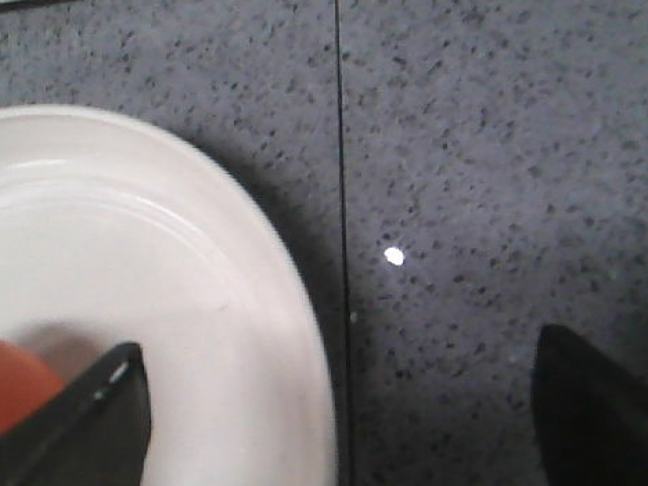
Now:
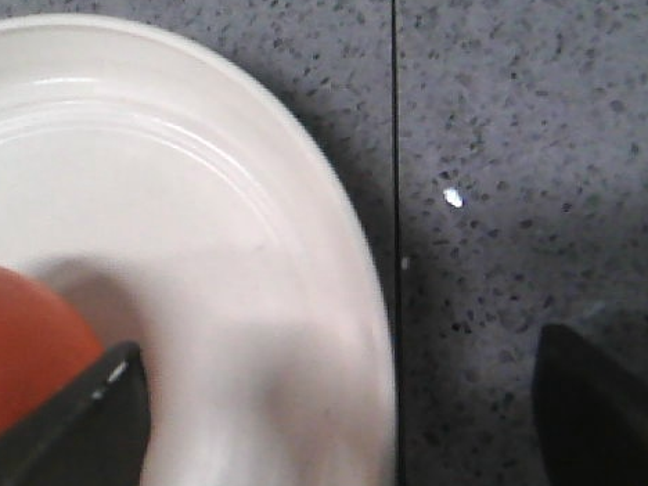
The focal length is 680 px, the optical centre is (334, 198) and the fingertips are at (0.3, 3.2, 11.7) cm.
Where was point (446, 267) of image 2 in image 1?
[389, 320]
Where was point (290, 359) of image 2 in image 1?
[249, 407]
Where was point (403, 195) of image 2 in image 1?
[350, 256]
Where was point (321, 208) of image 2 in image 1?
[272, 268]
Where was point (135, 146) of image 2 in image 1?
[107, 218]
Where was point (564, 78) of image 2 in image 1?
[488, 147]
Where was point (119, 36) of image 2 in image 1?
[91, 123]
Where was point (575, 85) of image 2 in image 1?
[498, 153]
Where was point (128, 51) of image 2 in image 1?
[100, 136]
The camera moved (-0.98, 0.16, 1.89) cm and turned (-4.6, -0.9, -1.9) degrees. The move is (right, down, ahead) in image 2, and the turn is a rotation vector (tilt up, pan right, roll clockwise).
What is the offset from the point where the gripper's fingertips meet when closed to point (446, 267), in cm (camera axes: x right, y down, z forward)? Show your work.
Same point in image 1: (389, 320)
Lens distortion: small
Without the rotation = (389, 320) rotated by (4.6, 0.9, 1.9) degrees = (396, 266)
Parallax in x = 396 - 446 = -50 px
Pixels from centre = 396 - 334 = 62 px
Depth = (focal length * move right - pixels from centre * move ahead) / parallax = (680 * (-0.98) - 62 * 1.89) / (-50) = (-666.4 - 117.18) / (-50) = -783.58 / (-50) = 15.7 cm
Right of the camera = (x - centre x) * depth / focal length = (446 - 334) * 15.7 / 680 = 2.6 cm
Down from the camera = (y - centre y) * depth / focal length = (267 - 198) * 15.7 / 680 = 1.6 cm
Offset = (right, down, depth) - fingertips = (2.6, 1.6, 15.7) - (0.3, 3.2, 11.7) = (2.3, -1.6, 4.0) cm
Between the fingers? no
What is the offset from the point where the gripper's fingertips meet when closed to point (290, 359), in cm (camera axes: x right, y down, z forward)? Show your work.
Same point in image 1: (249, 407)
Lens distortion: small
Without the rotation = (249, 407) rotated by (4.6, 0.9, 1.9) degrees = (256, 346)
Parallax in x = 256 - 290 = -34 px
Pixels from centre = 256 - 334 = -78 px
Depth = (focal length * move right - pixels from centre * move ahead) / parallax = (680 * (-0.98) - (-78) * 1.89) / (-34) = (-666.4 - (-147.42)) / (-34) = -518.98 / (-34) = 15.3 cm
Right of the camera = (x - centre x) * depth / focal length = (290 - 334) * 15.3 / 680 = -1.0 cm
Down from the camera = (y - centre y) * depth / focal length = (359 - 198) * 15.3 / 680 = 3.6 cm
Offset = (right, down, depth) - fingertips = (-1.0, 3.6, 15.3) - (0.3, 3.2, 11.7) = (-1.3, 0.4, 3.6) cm
Between the fingers? no
